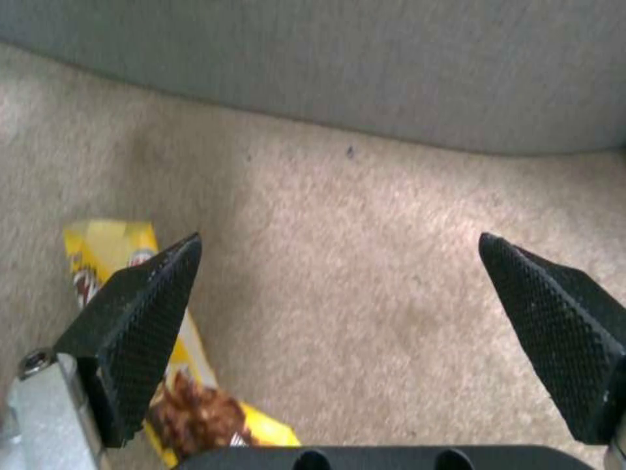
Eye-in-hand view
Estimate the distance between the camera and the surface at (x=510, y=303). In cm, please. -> Looks like 10cm.
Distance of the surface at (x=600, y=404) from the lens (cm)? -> Roughly 7cm from the viewpoint.
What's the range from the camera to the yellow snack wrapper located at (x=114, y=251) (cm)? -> Looks like 22cm.
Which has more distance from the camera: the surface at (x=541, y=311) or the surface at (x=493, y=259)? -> The surface at (x=493, y=259), it's more distant.
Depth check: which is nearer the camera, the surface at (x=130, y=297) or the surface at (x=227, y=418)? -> The surface at (x=130, y=297) is the nearer one.
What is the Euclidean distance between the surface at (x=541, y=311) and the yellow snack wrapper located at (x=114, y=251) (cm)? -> Roughly 24cm.
